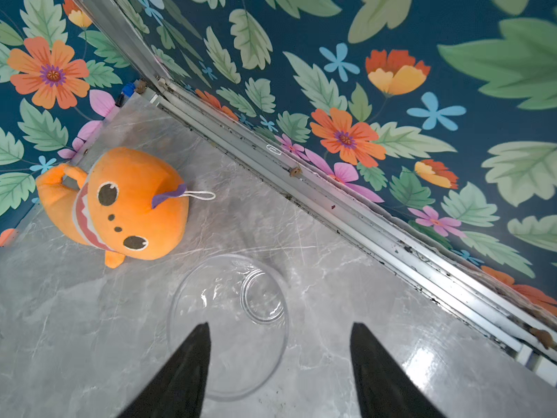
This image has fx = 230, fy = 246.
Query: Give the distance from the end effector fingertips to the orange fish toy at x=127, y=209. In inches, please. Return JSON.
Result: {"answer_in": 8.2}
